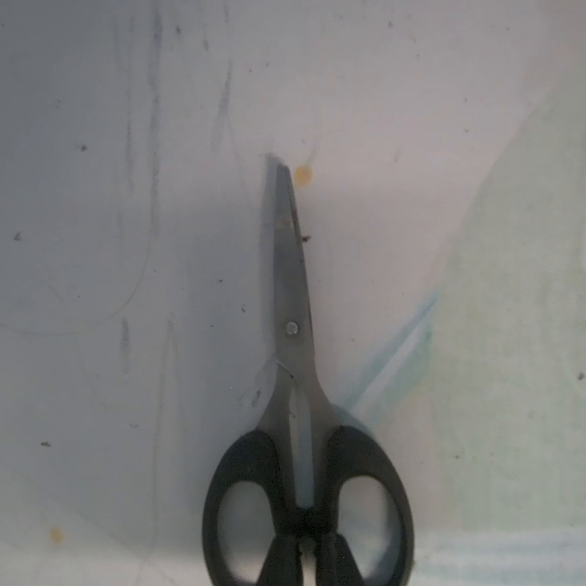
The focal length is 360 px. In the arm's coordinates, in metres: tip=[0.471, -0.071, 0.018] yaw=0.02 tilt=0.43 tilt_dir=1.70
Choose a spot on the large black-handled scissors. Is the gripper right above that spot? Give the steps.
Large black-handled scissors: at (348, 456)
Where the gripper would land: (309, 525)
Error right in the picture ≈ 0.010 m
Error up in the picture ≈ 0.020 m
Picture right, in the arm's axes = (cos(yaw), sin(yaw)) = (cos(0.02), sin(0.02)) = (1.000, 0.020)
Picture up, in the arm's axes = (-sin(yaw), cos(yaw)) = (-0.020, 1.000)
Move = error right × picture right + error up × picture up = 0.010 × (1.000, 0.020) + 0.020 × (-0.020, 1.000) = (0.010, 0.020) m
Target = tip + move = (0.471, -0.071) + (0.010, 0.020) = (0.481, -0.051) m
Length of the move = √(0.010² + 0.020²) = 0.022 m
Lined up (within 0.02 m)? 0.022 ≥ 0.02, so no
